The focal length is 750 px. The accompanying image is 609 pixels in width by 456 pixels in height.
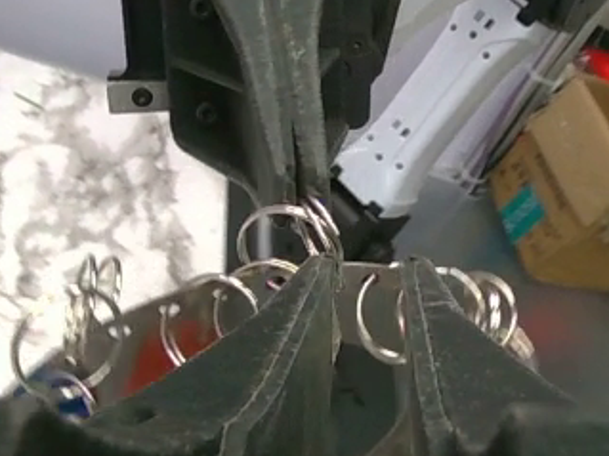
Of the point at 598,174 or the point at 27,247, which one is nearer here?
the point at 27,247

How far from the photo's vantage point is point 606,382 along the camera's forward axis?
0.811m

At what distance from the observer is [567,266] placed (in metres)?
0.872

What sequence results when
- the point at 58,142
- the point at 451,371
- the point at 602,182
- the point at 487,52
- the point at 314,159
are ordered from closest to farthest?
the point at 451,371 < the point at 314,159 < the point at 487,52 < the point at 58,142 < the point at 602,182

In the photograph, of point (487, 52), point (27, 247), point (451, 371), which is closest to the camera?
point (451, 371)

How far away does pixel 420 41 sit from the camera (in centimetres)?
84.5

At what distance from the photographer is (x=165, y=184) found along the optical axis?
0.754m

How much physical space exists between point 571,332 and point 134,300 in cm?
49.8

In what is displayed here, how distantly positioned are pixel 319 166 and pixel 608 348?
79.8 centimetres

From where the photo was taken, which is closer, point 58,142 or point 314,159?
point 314,159

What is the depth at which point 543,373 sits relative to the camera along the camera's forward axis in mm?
779

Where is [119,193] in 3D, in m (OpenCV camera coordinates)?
(-0.169, -0.033, 0.720)

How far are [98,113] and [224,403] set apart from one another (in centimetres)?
74.8

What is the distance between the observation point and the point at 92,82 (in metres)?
0.822

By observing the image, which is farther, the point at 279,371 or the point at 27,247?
the point at 27,247

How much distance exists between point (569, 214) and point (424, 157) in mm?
326

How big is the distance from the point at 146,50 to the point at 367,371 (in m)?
0.504

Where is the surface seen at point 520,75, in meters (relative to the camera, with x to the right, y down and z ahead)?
(0.263, -0.186, 0.878)

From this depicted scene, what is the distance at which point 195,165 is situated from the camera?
79.4cm

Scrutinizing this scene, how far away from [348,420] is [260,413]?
0.581m

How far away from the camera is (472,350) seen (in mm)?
94

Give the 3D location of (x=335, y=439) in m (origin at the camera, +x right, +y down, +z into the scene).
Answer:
(0.026, 0.170, 0.615)

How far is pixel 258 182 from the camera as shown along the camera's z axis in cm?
17.2
